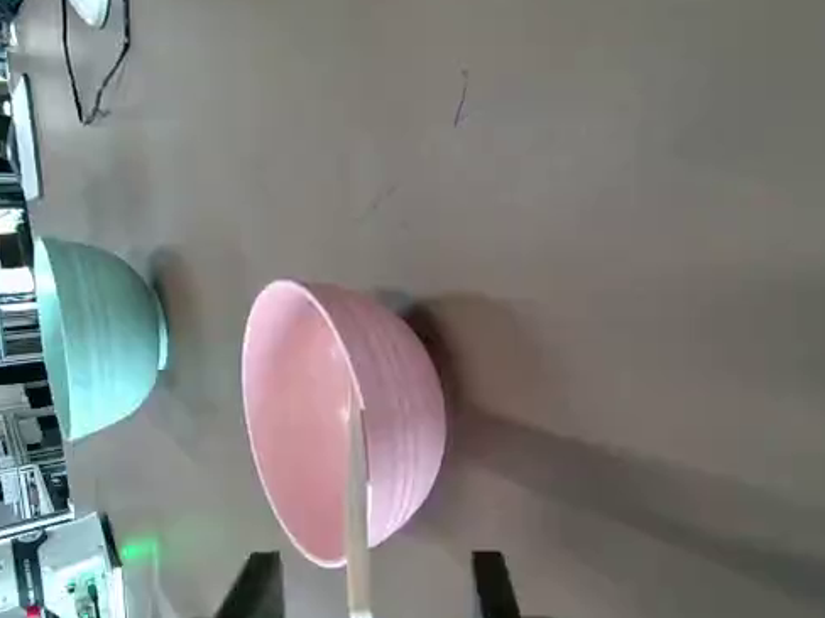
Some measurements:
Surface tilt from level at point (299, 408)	64 degrees
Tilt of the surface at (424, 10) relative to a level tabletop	0 degrees
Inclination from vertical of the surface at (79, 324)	10 degrees
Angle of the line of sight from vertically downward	56 degrees
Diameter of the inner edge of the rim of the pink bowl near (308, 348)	11.4 cm
